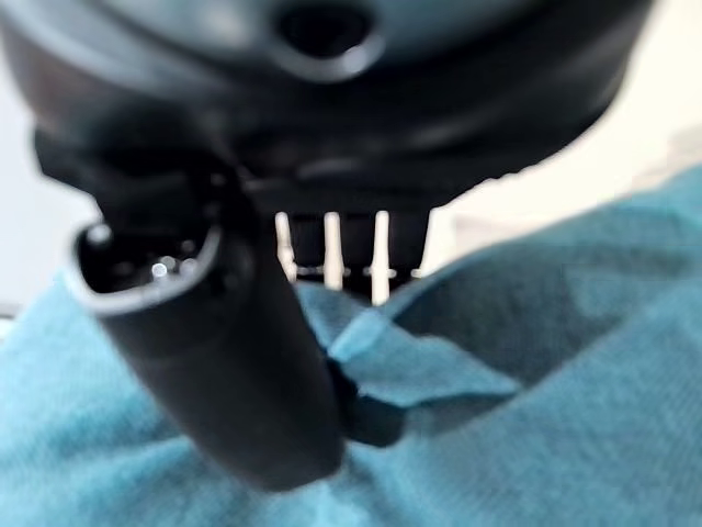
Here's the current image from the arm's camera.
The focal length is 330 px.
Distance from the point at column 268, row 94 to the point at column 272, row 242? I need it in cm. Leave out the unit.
3.6
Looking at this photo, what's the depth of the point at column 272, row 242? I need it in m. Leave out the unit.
0.076
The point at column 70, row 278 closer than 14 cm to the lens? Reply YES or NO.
YES
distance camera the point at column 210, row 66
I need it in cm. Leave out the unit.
4.3
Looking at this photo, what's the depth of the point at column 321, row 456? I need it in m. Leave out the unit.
0.103
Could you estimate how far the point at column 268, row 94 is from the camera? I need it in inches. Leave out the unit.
1.8
